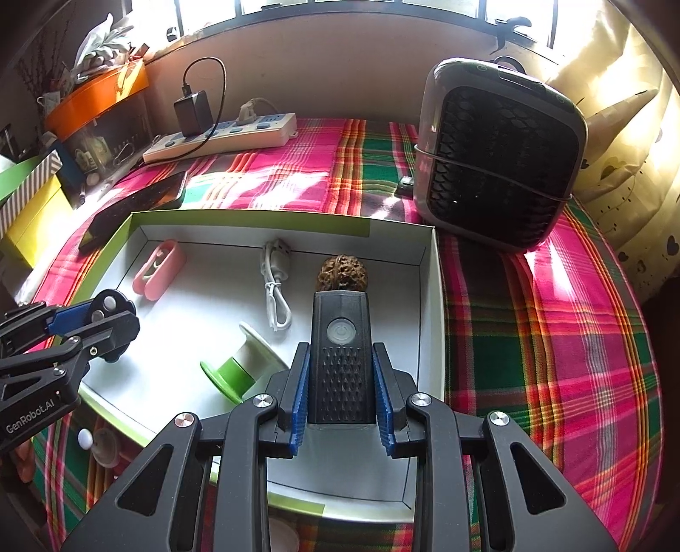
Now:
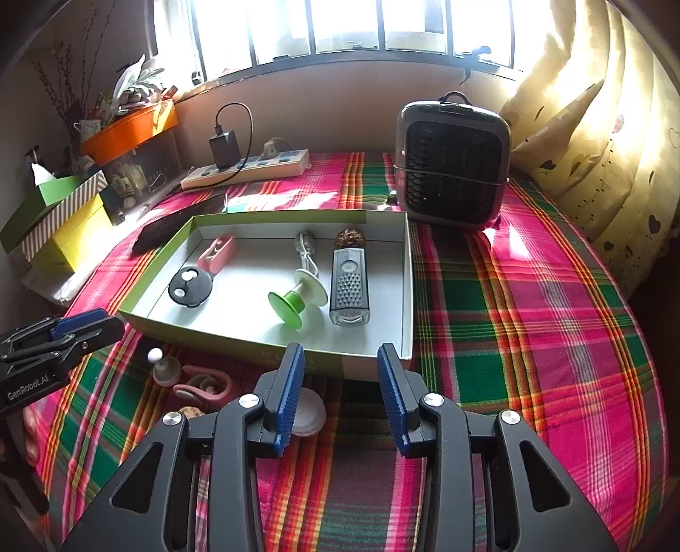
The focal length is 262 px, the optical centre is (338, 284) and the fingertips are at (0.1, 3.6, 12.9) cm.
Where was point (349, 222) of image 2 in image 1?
[343, 233]
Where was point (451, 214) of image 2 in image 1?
[490, 229]
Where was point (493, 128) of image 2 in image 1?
[570, 119]
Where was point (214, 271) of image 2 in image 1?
[151, 297]
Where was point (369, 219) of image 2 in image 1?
[374, 231]
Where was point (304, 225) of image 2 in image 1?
[275, 232]
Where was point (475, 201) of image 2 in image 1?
[526, 218]
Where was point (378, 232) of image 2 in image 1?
[384, 250]
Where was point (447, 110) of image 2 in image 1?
[508, 78]
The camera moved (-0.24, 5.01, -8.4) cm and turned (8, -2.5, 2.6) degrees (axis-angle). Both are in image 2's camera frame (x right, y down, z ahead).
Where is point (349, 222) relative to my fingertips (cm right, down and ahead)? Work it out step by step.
Match in image 1: (343, 233)
Lens distortion: small
Without the rotation = (343, 233) rotated by (-8, 2.5, -2.6) degrees = (353, 270)
Shift in y = 270 - 222 = 48 px
Pixels from centre = 270 - 284 = -14 px
Depth = (focal length * move down - pixels from centre * move ahead) / shift = (262 * 5.01 - (-14) * (-8.4)) / 48 = (1312.62 - 117.6) / 48 = 1195.02 / 48 = 24.9 cm
Right of the camera = (x - centre x) * depth / focal length = (349 - 338) * 24.9 / 262 = 1.0 cm
Down from the camera = (y - centre y) * depth / focal length = (222 - 284) * 24.9 / 262 = -5.9 cm
Offset = (right, down, depth) - fingertips = (1.0, -5.9, 24.9) - (0.1, 3.6, 12.9) = (0.9, -9.5, 12.0) cm
Between the fingers? no
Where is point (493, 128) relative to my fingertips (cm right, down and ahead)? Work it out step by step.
Match in image 1: (570, 119)
Lens distortion: too large to triangulate
Depth ~ 17.4 cm
Right of the camera ~ 14.0 cm
Down from the camera ~ -14.2 cm
Offset = (right, down, depth) - fingertips = (14.0, -14.2, 17.4) - (0.1, 3.6, 12.9) = (13.9, -17.8, 4.5) cm
Between the fingers? no
